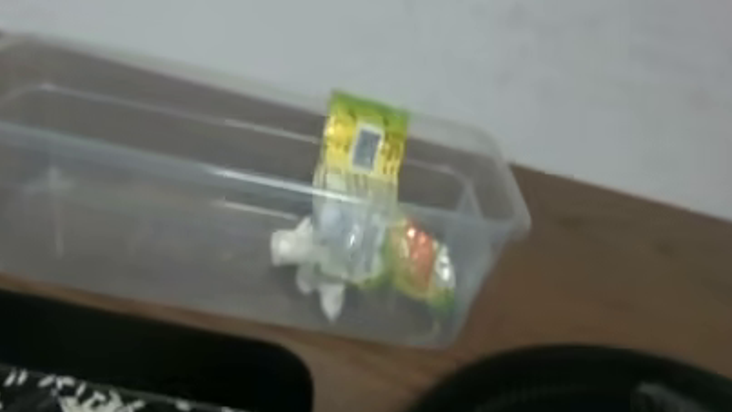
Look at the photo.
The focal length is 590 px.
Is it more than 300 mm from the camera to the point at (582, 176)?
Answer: yes
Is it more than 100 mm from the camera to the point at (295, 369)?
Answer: yes
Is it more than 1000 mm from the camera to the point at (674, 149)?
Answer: no
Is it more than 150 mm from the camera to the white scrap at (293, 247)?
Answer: yes
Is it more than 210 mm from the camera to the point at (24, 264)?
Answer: yes
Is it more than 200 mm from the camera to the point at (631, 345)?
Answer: yes
